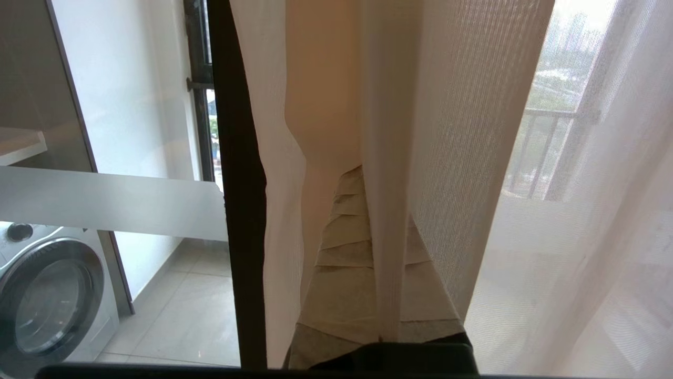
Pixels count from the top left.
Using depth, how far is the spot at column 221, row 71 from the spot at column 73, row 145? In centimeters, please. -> 134.6 cm.
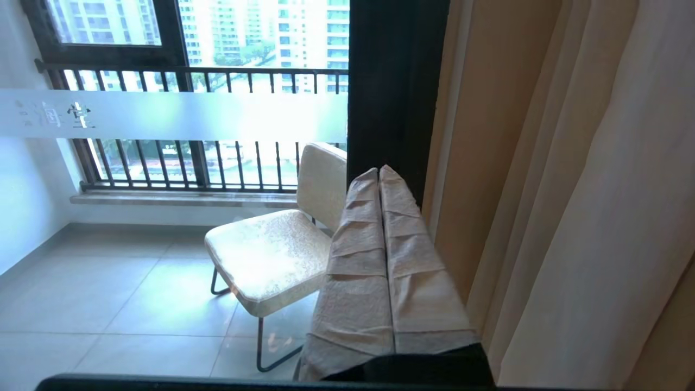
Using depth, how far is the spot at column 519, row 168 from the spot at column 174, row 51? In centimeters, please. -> 196.7 cm.
